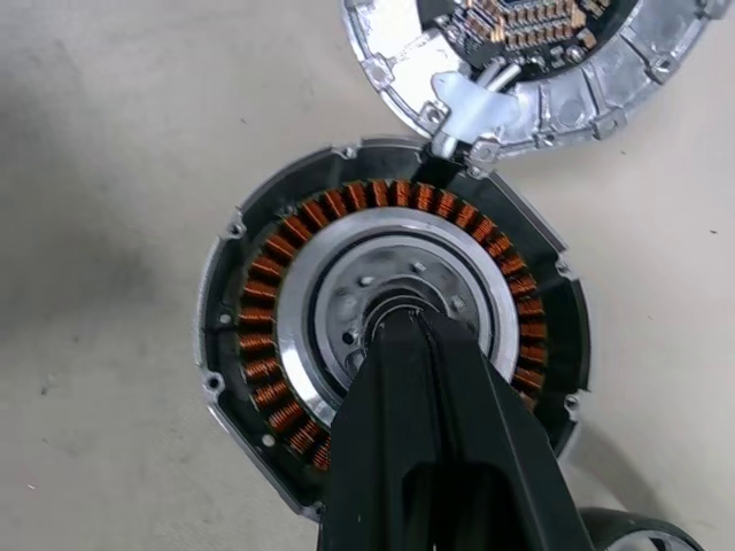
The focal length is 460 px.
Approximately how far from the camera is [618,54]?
0.108 m

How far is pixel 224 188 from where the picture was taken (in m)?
0.127

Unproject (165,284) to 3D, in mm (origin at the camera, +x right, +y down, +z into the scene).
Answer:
(-52, 2, 118)

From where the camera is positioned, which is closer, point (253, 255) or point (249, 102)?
point (253, 255)

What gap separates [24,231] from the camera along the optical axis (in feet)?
0.374

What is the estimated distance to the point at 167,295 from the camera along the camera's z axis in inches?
4.61

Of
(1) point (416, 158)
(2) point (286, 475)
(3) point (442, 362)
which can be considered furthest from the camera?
(1) point (416, 158)

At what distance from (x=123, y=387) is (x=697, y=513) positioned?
16.3cm

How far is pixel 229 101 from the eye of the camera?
0.134 meters

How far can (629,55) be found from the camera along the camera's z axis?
0.108 meters

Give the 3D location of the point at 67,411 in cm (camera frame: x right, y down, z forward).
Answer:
(-7.0, 3.2, 10.6)

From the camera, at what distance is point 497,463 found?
56 millimetres

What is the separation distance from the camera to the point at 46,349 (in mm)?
108

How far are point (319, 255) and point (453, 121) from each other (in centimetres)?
4.5

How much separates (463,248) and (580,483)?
0.076m

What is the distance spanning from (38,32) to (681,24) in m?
0.171

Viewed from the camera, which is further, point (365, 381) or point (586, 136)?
point (586, 136)

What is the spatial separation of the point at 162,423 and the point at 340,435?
65 millimetres

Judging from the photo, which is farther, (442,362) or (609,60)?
(609,60)

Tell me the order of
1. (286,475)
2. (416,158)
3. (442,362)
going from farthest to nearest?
(416,158), (286,475), (442,362)

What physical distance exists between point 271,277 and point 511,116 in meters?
0.070

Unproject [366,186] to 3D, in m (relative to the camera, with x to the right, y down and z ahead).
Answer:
(0.001, -0.022, 0.111)

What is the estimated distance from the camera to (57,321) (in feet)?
0.362
